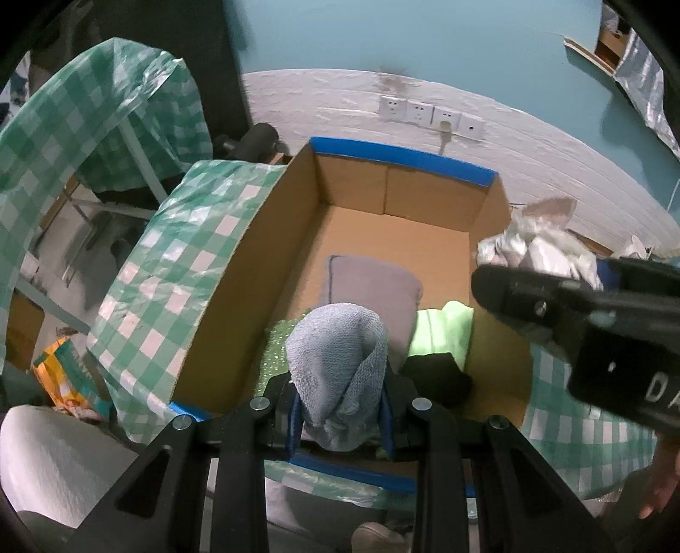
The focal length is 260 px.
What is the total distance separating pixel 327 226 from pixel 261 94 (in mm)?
768

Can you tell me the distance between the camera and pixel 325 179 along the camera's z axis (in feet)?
1.06

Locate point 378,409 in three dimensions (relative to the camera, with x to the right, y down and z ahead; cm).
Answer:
(1.5, 4.6, 8.9)

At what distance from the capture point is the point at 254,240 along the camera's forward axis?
0.709 ft

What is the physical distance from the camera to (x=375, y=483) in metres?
0.11

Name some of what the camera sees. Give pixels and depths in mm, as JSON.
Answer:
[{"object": "grey cushion", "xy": [374, 285], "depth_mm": 263}, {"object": "lime-green cloth", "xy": [442, 332], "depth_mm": 256}, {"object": "open cardboard box", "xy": [425, 246], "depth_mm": 323}, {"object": "grey-blue knitted sock", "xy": [335, 370], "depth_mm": 87}]

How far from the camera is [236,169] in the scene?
1.303 feet

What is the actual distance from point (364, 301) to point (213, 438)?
0.20 meters

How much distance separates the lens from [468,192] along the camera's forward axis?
0.881 ft

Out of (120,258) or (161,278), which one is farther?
(120,258)

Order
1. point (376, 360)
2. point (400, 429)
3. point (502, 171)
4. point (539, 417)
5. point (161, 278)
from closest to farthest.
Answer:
1. point (400, 429)
2. point (376, 360)
3. point (539, 417)
4. point (161, 278)
5. point (502, 171)

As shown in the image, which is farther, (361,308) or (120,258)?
(120,258)

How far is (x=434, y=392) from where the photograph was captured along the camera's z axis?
8.05 inches

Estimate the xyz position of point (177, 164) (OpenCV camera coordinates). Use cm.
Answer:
(-33.9, -25.6, 42.8)

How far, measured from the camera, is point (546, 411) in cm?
20.1

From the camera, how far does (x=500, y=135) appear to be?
1.991 feet

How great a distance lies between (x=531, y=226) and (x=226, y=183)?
43.5 cm

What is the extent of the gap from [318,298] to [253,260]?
0.320 feet
